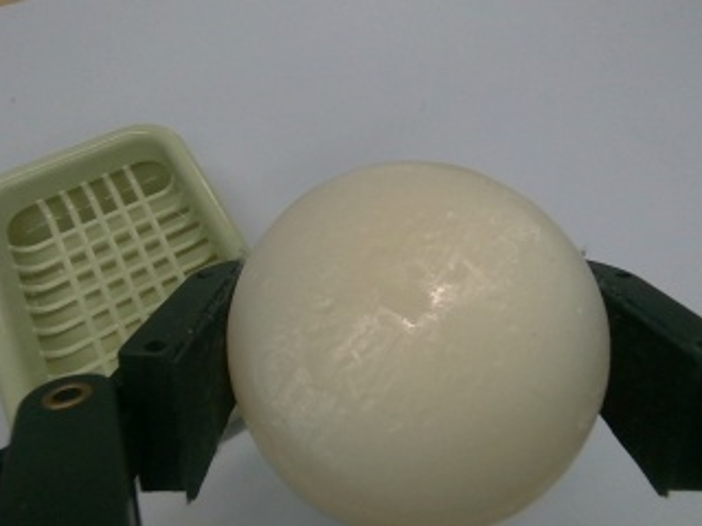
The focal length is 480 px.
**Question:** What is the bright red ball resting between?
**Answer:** The ball is cream-white, between dark gripper jaws.

**Question:** I want to know how far the cream-white ball located at (x=420, y=338) is from the camera. Report lengths in millimeters.
**Answer:** 66 millimeters

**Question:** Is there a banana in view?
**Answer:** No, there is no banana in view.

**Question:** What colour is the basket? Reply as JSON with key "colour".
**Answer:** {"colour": "light green"}

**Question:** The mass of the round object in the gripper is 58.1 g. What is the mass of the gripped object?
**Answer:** The gripped object has a mass of 58.1 g.

